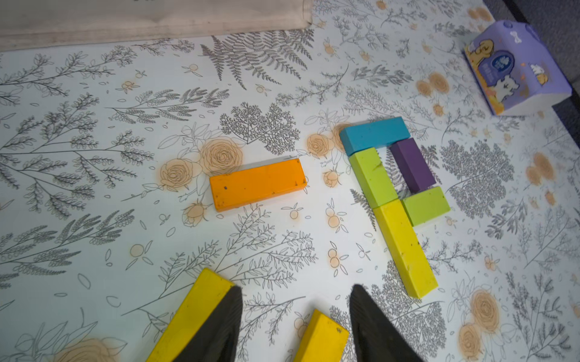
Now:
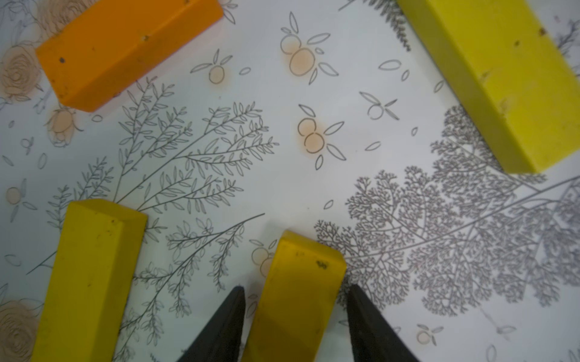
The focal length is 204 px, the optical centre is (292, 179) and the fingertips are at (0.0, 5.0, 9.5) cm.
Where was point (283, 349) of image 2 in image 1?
out of view
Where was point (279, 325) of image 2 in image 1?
out of view
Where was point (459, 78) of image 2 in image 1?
[392, 249]
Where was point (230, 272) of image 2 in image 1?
[280, 332]
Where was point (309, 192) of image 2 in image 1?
[329, 288]
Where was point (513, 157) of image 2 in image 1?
[411, 289]
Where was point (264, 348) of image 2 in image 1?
out of view
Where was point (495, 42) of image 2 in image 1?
[405, 242]
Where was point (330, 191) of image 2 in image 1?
[339, 289]
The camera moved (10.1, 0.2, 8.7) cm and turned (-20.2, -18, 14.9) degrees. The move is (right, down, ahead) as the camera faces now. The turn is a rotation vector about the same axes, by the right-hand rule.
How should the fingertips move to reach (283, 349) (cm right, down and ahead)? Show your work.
Match in image 1: out of view, so can't triangulate
Depth by eye ~ 8.6 cm
Right of the camera ~ -0.4 cm
Down from the camera ~ 6.7 cm
From the fingertips = (right, down, depth) - fingertips = (-0.4, 6.7, 8.6) - (0.0, 5.0, 9.5) = (-0.4, 1.7, -0.9) cm
Between the fingers? maybe
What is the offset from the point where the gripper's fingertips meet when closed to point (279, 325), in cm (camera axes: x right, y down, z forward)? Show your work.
Match in image 1: out of view, so can't triangulate
Depth by eye ~ 8.6 cm
Right of the camera ~ -0.6 cm
Down from the camera ~ 5.8 cm
From the fingertips = (right, down, depth) - fingertips = (-0.6, 5.8, 8.6) - (0.0, 5.0, 9.5) = (-0.6, 0.8, -0.9) cm
Between the fingers? yes
